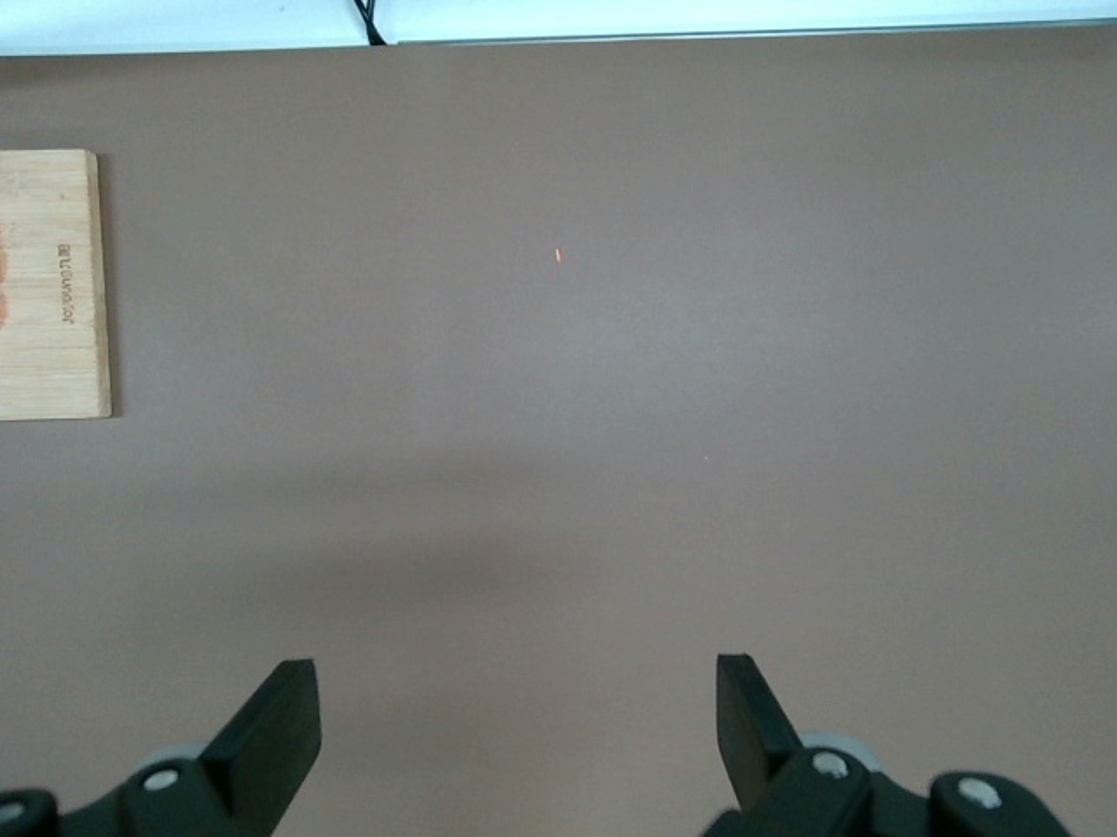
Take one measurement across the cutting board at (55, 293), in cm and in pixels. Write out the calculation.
Real size ≈ 23.5 cm
Opposite edges: (55, 150), (55, 417)
Apparent size = 417 - 150 = 267 px
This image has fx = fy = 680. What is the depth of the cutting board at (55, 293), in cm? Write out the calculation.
Distance = focal length * real size / apparent size = 680 * 23.5 / 267 = 59.9 cm
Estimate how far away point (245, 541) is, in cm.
62.5
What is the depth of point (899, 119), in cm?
61.2
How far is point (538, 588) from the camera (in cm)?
63.0
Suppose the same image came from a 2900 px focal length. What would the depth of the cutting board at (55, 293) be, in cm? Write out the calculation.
Distance = focal length * real size / apparent size = 2900 * 23.5 / 267 = 255.2 cm
